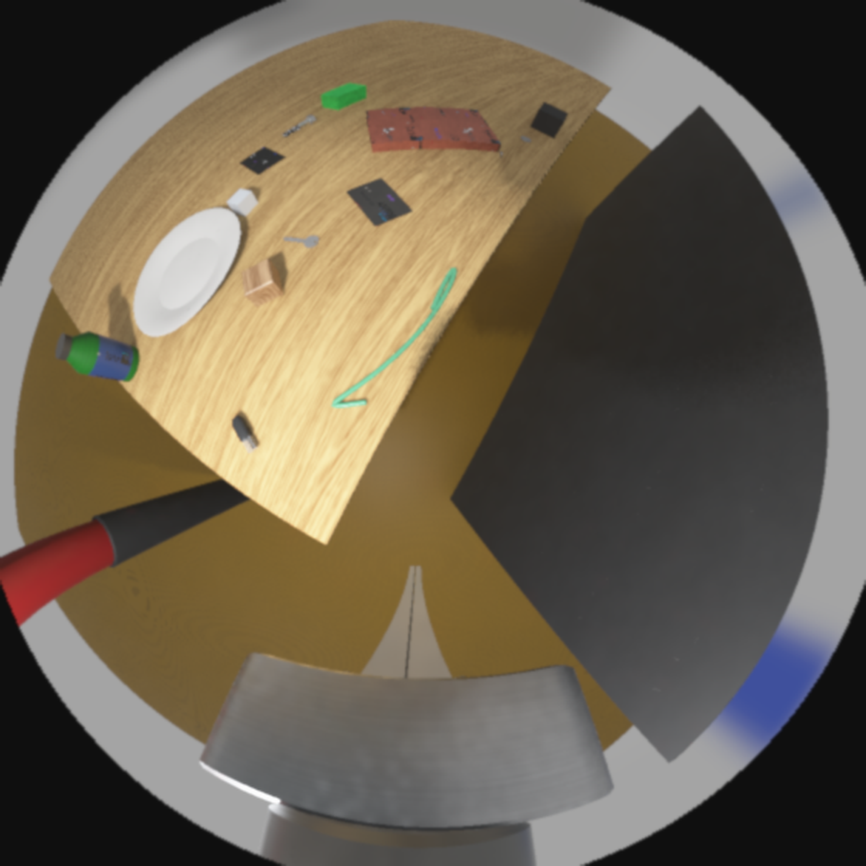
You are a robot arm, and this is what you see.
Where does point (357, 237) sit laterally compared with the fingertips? left: 8.0 cm
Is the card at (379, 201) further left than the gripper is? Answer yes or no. yes
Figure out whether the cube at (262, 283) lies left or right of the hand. left
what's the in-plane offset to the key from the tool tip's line left: 14.1 cm; up: 24.7 cm
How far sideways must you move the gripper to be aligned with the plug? left: 18.6 cm
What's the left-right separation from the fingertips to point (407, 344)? left: 1.7 cm
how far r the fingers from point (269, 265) 31.0 cm
